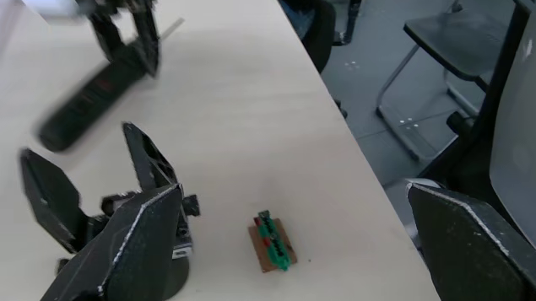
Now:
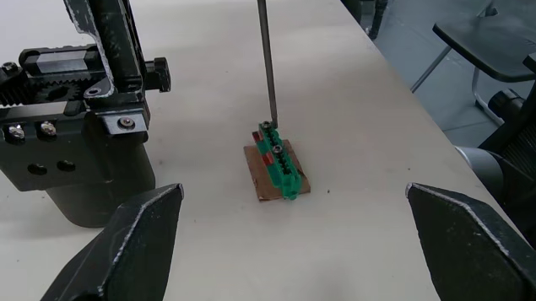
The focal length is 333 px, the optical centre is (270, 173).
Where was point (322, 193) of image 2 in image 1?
[307, 263]
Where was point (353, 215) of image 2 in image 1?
[327, 279]
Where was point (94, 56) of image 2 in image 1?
hidden
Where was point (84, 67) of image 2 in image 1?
hidden
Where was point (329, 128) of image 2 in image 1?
[308, 205]
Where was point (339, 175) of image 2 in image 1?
[317, 247]
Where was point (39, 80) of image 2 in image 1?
hidden
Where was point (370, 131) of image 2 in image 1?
[338, 205]
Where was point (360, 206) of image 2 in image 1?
[332, 272]
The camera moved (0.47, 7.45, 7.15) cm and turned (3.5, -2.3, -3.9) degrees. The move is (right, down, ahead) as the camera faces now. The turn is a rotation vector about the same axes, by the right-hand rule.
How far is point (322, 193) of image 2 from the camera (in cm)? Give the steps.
Same point in image 1: (307, 263)
Lens distortion: small
With the camera's turn undone = (307, 263) rotated by (-3.5, 2.3, 3.9) degrees = (314, 289)
Disparity in y = 289 - 193 = 96 px
Pixels from centre = 289 - 173 = 116 px
Depth = (focal length · move down - pixels from centre · move ahead) / disparity = (333 · 7.45 - 116 · 7.15) / 96 = (2480.85 - 829.4) / 96 = 1651.45 / 96 = 17.2 cm
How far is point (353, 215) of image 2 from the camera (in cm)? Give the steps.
Same point in image 1: (327, 279)
Lens distortion: small
With the camera's turn undone = (327, 279) rotated by (-3.5, 2.3, 3.9) degrees = (334, 307)
Disparity in y = 307 - 215 = 92 px
Pixels from centre = 307 - 173 = 134 px
Depth = (focal length · move down - pixels from centre · move ahead) / disparity = (333 · 7.45 - 134 · 7.15) / 92 = (2480.85 - 958.1) / 92 = 1522.75 / 92 = 16.6 cm
